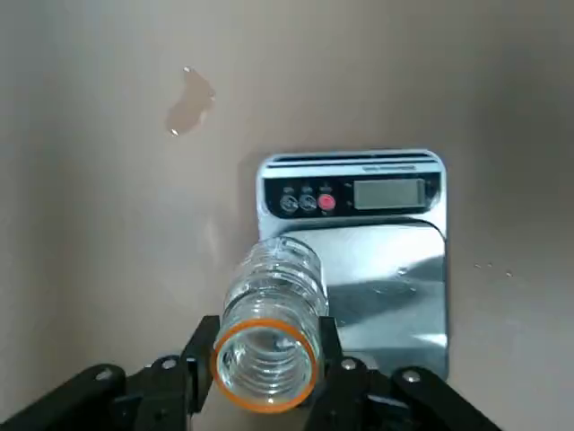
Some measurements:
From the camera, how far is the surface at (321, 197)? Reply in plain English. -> Looks like 26.8cm.
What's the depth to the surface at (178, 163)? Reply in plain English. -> Around 28.4cm.
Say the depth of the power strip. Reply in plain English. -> No power strip in view, so I can't say.
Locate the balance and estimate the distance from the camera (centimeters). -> (395, 277), 27.6cm
